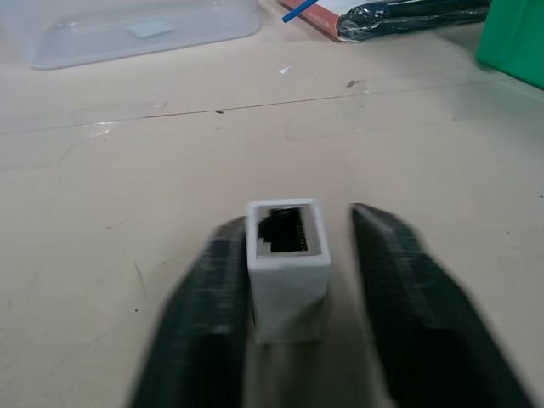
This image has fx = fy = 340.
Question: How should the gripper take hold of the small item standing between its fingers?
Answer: Close the fingers gently and evenly on its opposite sides so that it does not tip over.

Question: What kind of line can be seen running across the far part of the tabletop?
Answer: A thin, dark seam

Question: open gripper how much for the white coupler located at (288, 263) in cm? Answer in JSON.
Answer: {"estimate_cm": 2.0}

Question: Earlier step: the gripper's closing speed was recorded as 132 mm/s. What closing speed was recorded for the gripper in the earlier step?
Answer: 132 mm/s

Question: Could you tell me how long the white coupler located at (288, 263) is in the real world in cm? Answer in JSON.
Answer: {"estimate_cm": 3.8}

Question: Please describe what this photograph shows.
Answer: A small white rectangular piece with a square opening stands on a pale tabletop between two blurred dark gripper fingers, with a clear plastic container and other items in the background.

